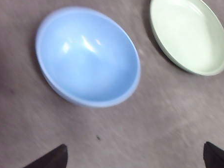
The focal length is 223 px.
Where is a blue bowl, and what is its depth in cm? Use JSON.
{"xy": [87, 57], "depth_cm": 33.7}
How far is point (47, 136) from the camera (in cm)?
28.4
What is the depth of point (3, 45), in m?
0.29
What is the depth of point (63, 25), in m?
0.30
